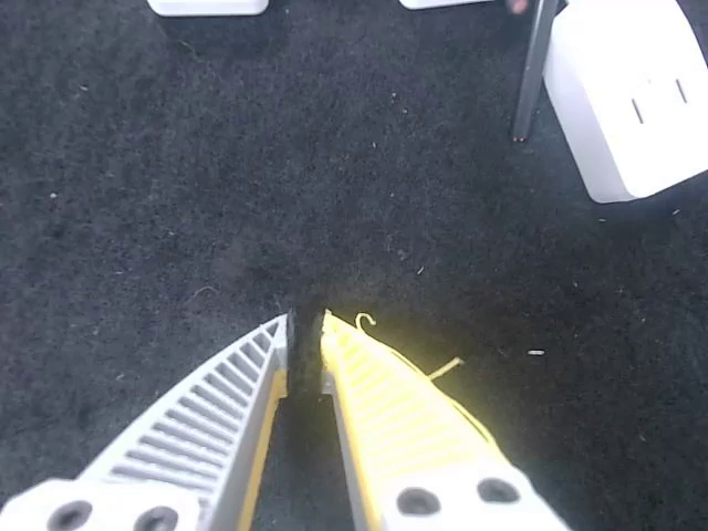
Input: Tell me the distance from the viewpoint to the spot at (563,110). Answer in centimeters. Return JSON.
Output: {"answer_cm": 13.3}
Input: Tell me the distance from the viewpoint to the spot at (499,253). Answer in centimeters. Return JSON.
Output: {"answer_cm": 13.5}
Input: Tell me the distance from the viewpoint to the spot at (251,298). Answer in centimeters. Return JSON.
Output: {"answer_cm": 12.9}
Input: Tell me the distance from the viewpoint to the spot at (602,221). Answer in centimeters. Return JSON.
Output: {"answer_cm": 13.8}
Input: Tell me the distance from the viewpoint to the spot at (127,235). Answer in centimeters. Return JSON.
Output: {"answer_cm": 12.7}
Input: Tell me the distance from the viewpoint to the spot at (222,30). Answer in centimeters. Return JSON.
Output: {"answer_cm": 13.0}
